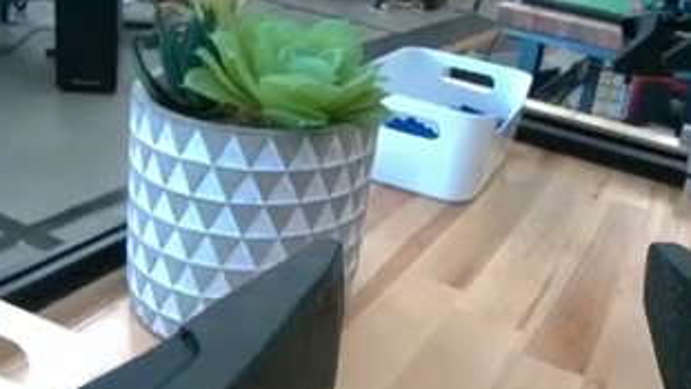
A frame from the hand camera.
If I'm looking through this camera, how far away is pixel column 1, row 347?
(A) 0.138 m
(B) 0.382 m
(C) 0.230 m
B
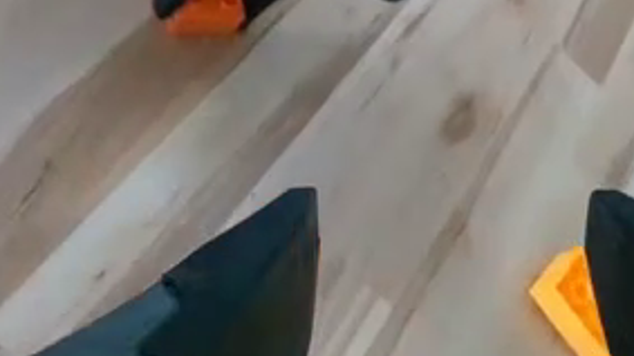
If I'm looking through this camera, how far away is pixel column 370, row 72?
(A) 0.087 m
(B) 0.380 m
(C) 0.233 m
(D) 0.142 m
B
